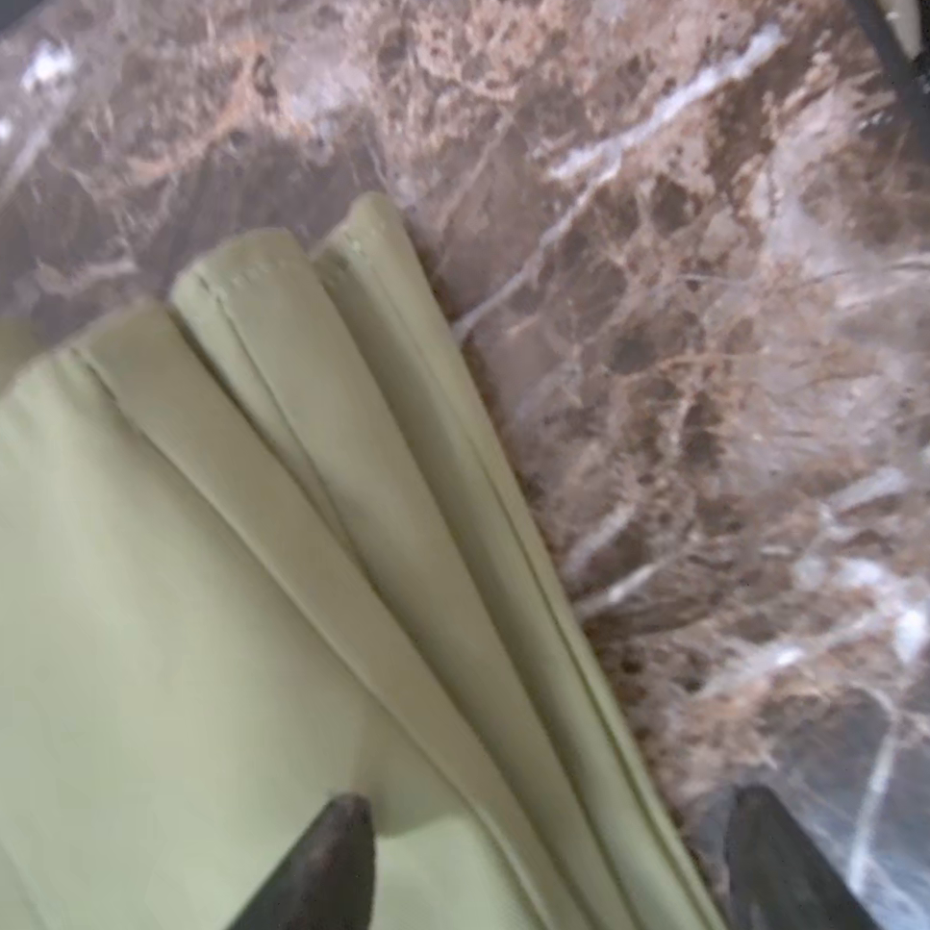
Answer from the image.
What side-to-side motion aligns the claw with the olive skirt seen at <30, 685> in centimetres? My estimate is 8.4 centimeters to the left.
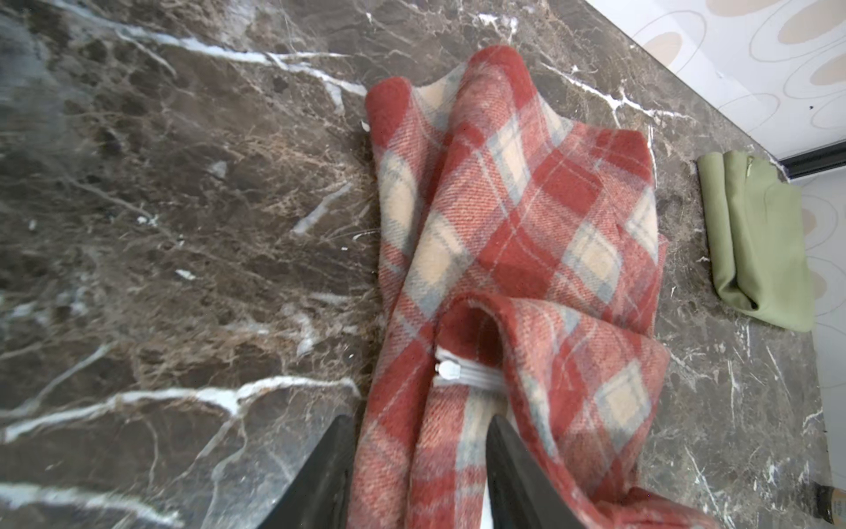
What side-to-side motion aligns the claw with the white zipper seen at <450, 370> in centimetres? My estimate is 1.6 centimeters to the right.
